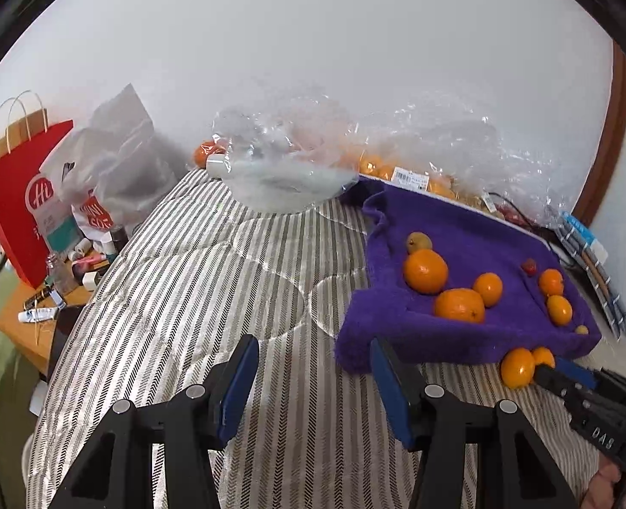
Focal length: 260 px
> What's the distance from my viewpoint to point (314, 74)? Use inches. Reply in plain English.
Its depth is about 14.4 inches.
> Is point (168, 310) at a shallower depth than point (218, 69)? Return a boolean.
true
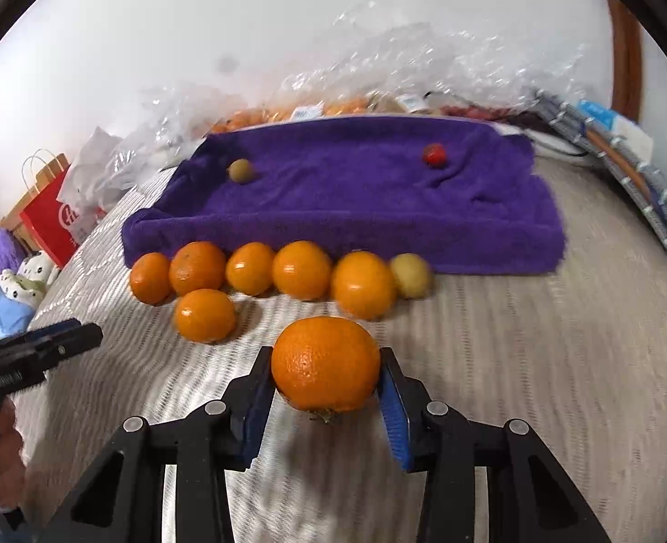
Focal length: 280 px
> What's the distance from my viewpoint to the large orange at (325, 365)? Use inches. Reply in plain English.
Its depth is about 3.7 inches.
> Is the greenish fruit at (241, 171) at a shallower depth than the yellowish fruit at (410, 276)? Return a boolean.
false
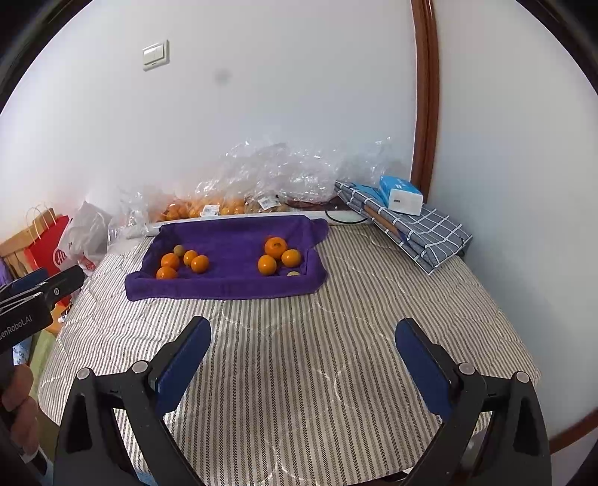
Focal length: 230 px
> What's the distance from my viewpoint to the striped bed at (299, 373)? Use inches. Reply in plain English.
Its depth is about 10.0 inches.
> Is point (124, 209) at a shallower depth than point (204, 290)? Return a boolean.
false
